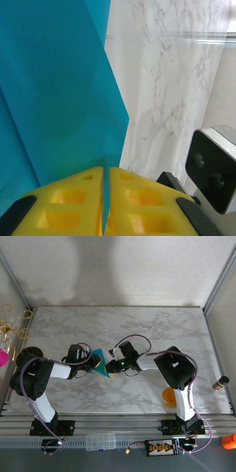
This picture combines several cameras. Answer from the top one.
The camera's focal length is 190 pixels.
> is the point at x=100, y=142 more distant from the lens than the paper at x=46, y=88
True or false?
True
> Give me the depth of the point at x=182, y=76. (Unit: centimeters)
28.0 centimeters
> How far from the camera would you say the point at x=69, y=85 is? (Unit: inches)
3.4 inches
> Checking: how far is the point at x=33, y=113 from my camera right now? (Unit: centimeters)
7.6 centimeters
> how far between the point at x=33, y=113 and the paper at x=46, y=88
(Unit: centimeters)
1.1 centimeters
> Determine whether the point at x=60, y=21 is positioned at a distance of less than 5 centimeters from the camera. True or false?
False
